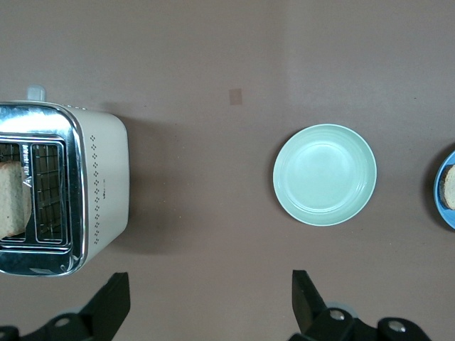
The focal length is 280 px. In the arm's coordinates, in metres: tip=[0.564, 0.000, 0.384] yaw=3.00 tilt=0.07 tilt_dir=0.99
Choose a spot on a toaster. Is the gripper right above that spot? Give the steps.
Toaster: at (70, 149)
Going straight down, the gripper lands at: (230, 175)
Gap right in the picture ≈ -0.208 m
Gap up in the picture ≈ 0.067 m
Picture right, in the arm's axes = (cos(yaw), sin(yaw)) = (cos(3.00), sin(3.00)) = (-0.990, 0.141)
Picture up, in the arm's axes = (-sin(yaw), cos(yaw)) = (-0.141, -0.990)
Move = gap right * picture right + gap up * picture up = -0.208 * (-0.990, 0.141) + 0.067 * (-0.141, -0.990) = (0.196, -0.096) m
Goal = tip + move = (0.564, 0.000) + (0.196, -0.096) = (0.760, -0.096) m
Length of the move = sqrt(0.196^2 + (-0.096)^2) = 0.218 m
Lined up (within 0.02 m)? 0.218 >= 0.02, so no
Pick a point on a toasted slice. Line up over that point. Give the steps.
Toasted slice: at (15, 193)
Going straight down, the gripper lands at: (230, 175)
Gap right in the picture ≈ -0.292 m
Gap up in the picture ≈ 0.009 m (measured parallel to the ground, though from here the point appears below the landing spot)
Picture right, in the arm's axes = (cos(yaw), sin(yaw)) = (cos(3.00), sin(3.00)) = (-0.990, 0.141)
Picture up, in the arm's axes = (-sin(yaw), cos(yaw)) = (-0.141, -0.990)
Move = gap right * picture right + gap up * picture up = -0.292 * (-0.990, 0.141) + 0.009 * (-0.141, -0.990) = (0.288, -0.050) m
Goal = tip + move = (0.564, 0.000) + (0.288, -0.050) = (0.852, -0.050) m
Length of the move = sqrt(0.288^2 + (-0.050)^2) = 0.292 m
Lined up before moving (within 0.02 m)? 0.292 >= 0.02, so no
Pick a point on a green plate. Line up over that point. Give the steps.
Green plate: at (324, 170)
Going straight down, the gripper lands at: (230, 175)
Gap right in the picture ≈ 0.187 m
Gap up in the picture ≈ 0.006 m
Picture right, in the arm's axes = (cos(yaw), sin(yaw)) = (cos(3.00), sin(3.00)) = (-0.990, 0.141)
Picture up, in the arm's axes = (-sin(yaw), cos(yaw)) = (-0.141, -0.990)
Move = gap right * picture right + gap up * picture up = 0.187 * (-0.990, 0.141) + 0.006 * (-0.141, -0.990) = (-0.186, 0.020) m
Goal = tip + move = (0.564, 0.000) + (-0.186, 0.020) = (0.378, 0.020) m
Length of the move = sqrt((-0.186)^2 + 0.020^2) = 0.187 m
Lined up before moving (within 0.02 m)? 0.187 >= 0.02, so no
